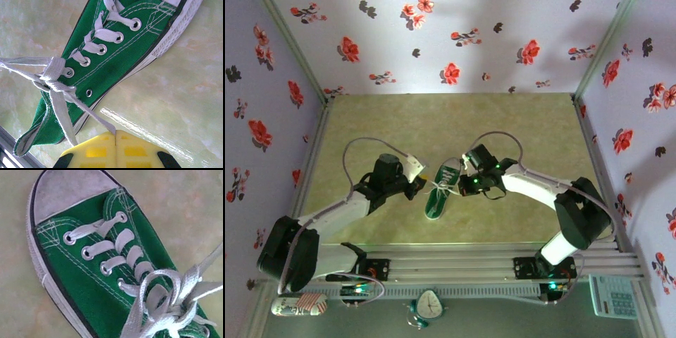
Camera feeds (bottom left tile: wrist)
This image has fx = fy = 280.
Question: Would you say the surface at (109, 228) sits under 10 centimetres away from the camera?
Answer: No.

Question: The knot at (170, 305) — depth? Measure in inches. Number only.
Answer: 5.4

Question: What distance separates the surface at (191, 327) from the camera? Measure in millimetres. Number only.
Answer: 143

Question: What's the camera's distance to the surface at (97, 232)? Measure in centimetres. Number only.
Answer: 19.2

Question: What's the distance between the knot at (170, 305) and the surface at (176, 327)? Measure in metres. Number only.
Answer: 0.011

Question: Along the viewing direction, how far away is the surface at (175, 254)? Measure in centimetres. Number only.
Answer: 23.6

